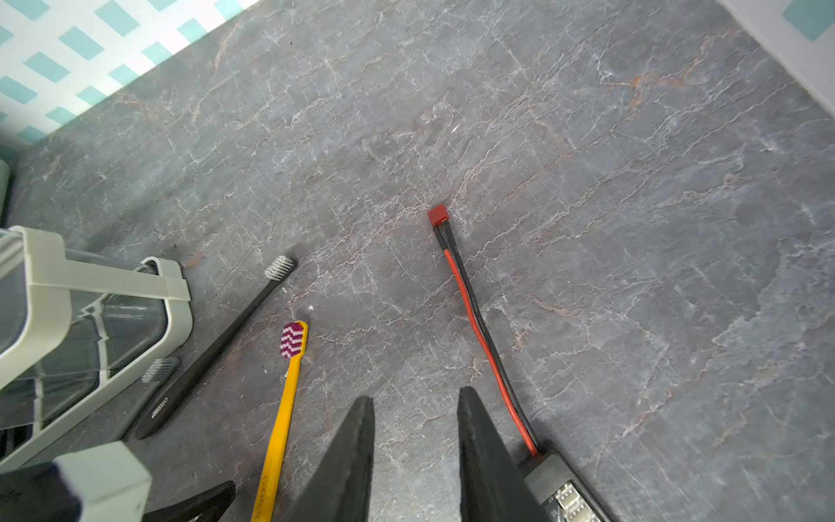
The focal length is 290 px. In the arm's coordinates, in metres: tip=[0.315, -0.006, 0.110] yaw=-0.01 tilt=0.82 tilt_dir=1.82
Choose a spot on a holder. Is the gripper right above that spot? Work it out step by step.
Holder: at (104, 274)
Where the gripper would land: (455, 389)
Error right in the picture ≈ -0.247 m
Error up in the picture ≈ 0.071 m
Picture right, in the arm's axes = (cos(yaw), sin(yaw)) = (cos(-0.01), sin(-0.01)) = (1.000, -0.010)
Picture up, in the arm's axes = (-sin(yaw), cos(yaw)) = (0.010, 1.000)
Move = error right · picture right + error up · picture up = -0.247 · (1.000, -0.010) + 0.071 · (0.010, 1.000) = (-0.246, 0.073) m
Target = tip + move = (0.315, -0.006) + (-0.246, 0.073) = (0.069, 0.067) m
Distance to move = √((-0.246)² + 0.073²) = 0.257 m
Lined up (within 0.02 m)? 0.257 ≥ 0.02, so no
